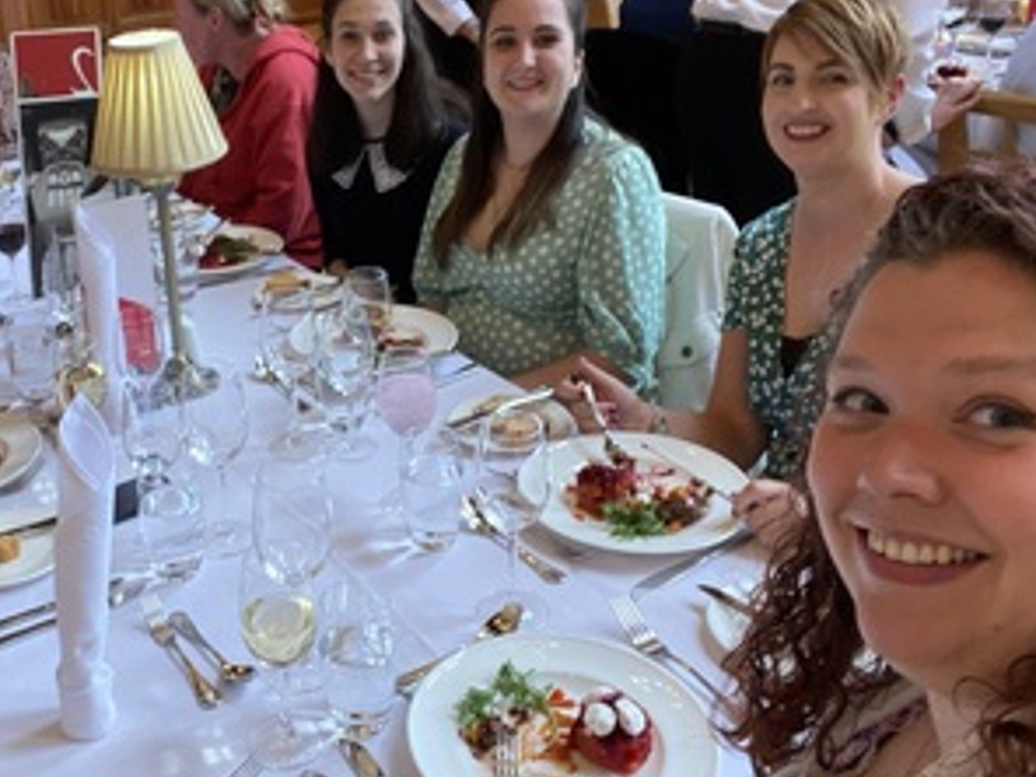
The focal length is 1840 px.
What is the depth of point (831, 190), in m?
1.97
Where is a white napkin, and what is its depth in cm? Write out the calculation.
Location: (85, 568)
Edge pixels: (82, 397), (85, 740)
Size in the image = sqrt((85 - 82)**2 + (740 - 397)**2) = 343 px
Actual size ~ 26.8 cm
Distance from the camera = focal length * actual size / size in the image = 1840 * 26.8 / 343 = 143.8 cm
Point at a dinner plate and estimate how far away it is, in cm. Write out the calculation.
Location: (575, 673)
Edge pixels: (407, 715), (715, 775)
Size in the image = sqrt((715 - 407)**2 + (775 - 715)**2) = 314 px
Actual size ~ 23.4 cm
Distance from the camera = focal length * actual size / size in the image = 1840 * 23.4 / 314 = 137.1 cm
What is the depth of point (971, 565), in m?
1.08
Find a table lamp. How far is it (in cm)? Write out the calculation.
Location: (159, 155)
Edge pixels: (141, 33), (187, 393)
Size in the image = sqrt((187 - 141)**2 + (393 - 33)**2) = 363 px
Actual size ~ 39.3 cm
Distance from the camera = focal length * actual size / size in the image = 1840 * 39.3 / 363 = 199.2 cm
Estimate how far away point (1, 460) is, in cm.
194.3
